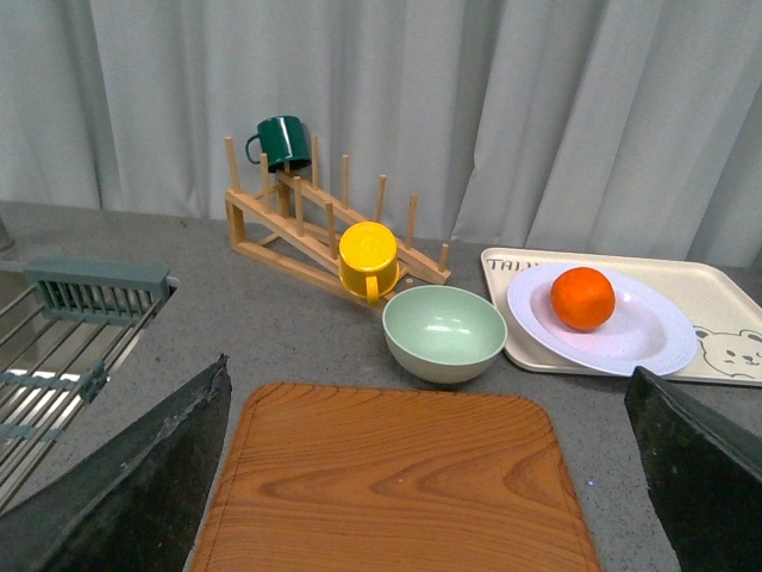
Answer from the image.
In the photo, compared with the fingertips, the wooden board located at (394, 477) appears lower.
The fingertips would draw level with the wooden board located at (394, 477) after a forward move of 19.4cm.
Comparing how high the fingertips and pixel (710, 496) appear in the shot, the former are higher.
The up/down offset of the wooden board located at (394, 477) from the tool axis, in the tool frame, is 27.3cm down.
